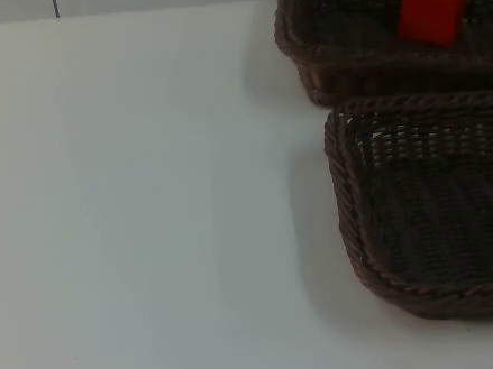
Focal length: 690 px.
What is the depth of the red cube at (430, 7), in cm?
59.0
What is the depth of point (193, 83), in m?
0.655
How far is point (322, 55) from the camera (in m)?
0.551
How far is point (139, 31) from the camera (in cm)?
71.8
